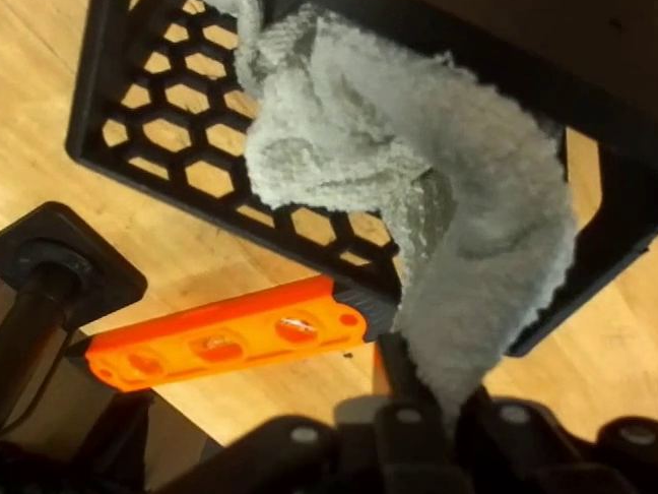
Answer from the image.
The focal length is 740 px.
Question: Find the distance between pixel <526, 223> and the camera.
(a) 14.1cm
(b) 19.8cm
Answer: a

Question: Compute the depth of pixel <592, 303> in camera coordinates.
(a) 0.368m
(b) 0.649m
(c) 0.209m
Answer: a

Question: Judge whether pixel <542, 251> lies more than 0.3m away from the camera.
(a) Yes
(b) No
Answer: b

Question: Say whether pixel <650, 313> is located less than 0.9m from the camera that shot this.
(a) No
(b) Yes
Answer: b

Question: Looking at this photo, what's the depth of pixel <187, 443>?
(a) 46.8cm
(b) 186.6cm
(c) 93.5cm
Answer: c

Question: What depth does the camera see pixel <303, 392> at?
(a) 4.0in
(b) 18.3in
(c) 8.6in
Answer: b

